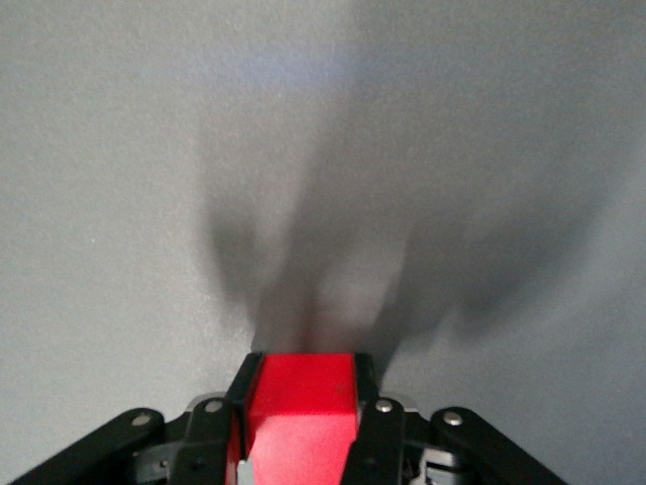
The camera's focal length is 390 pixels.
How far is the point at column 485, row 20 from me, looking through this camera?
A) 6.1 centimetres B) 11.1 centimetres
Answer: B
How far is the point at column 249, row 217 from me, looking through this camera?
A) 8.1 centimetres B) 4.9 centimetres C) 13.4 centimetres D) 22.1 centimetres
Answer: C
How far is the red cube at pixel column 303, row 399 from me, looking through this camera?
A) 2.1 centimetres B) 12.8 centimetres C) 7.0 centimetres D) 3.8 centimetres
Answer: B
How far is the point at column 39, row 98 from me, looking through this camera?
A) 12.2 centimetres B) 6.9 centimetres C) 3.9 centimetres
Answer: A
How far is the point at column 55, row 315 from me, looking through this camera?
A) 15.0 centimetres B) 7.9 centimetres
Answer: A
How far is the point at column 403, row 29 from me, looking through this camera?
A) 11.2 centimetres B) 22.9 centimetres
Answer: A
